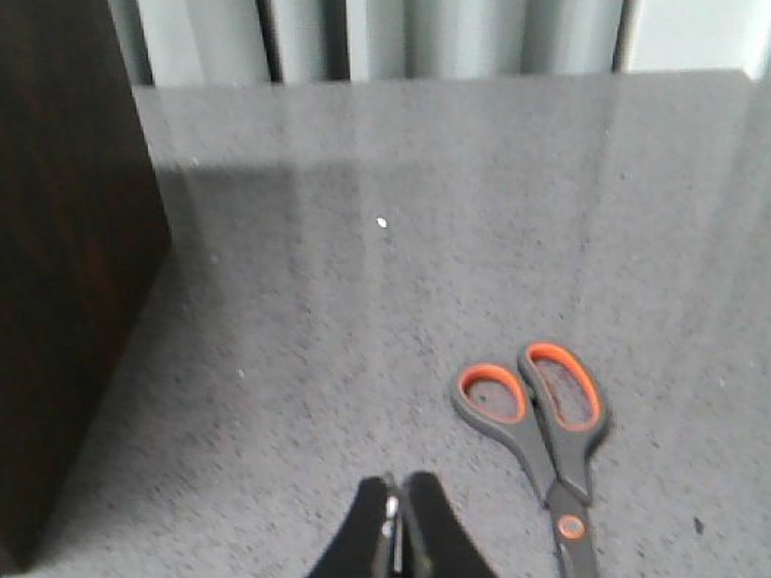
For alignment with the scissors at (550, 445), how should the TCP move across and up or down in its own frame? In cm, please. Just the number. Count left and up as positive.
[-7.5, -10.7]
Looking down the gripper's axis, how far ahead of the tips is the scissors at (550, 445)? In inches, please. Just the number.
8.4
